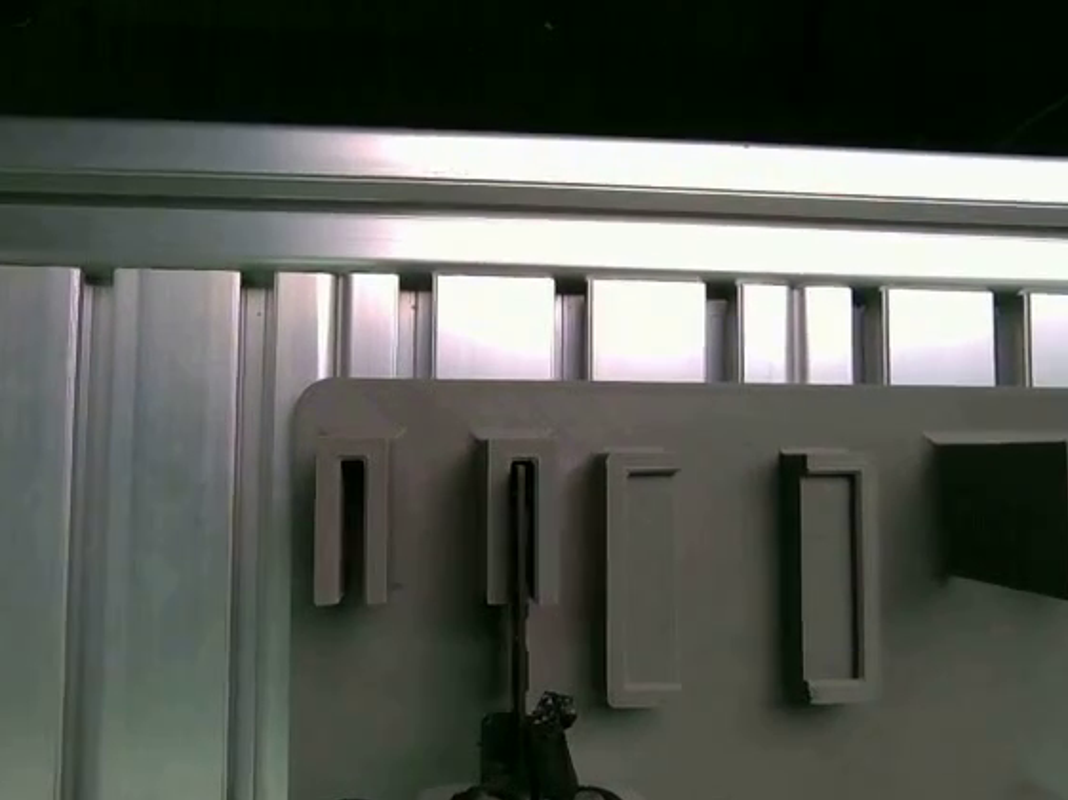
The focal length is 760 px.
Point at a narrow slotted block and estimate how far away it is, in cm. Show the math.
Pixel: (640, 501)
Opposite edges: (642, 452), (642, 707)
Span in the image = 707 - 452 = 255 px
Real span ≈ 5.8 cm
Depth = focal length × real span / span in the image = 760 × 5.8 / 255 = 17.3 cm
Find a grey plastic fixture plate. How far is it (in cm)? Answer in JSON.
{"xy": [804, 618], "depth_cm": 17.7}
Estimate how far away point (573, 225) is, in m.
0.193
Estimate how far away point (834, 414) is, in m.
0.189
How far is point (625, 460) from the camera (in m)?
0.175
